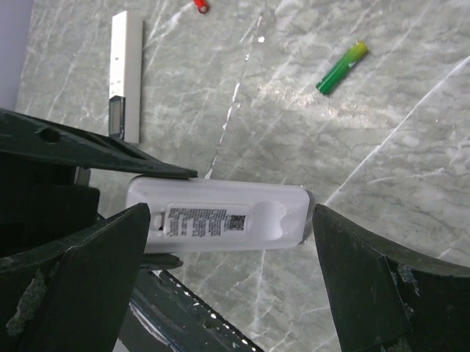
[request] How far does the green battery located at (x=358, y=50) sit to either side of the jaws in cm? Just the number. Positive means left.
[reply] -8.8
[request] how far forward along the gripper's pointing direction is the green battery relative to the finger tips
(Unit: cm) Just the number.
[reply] 11.8
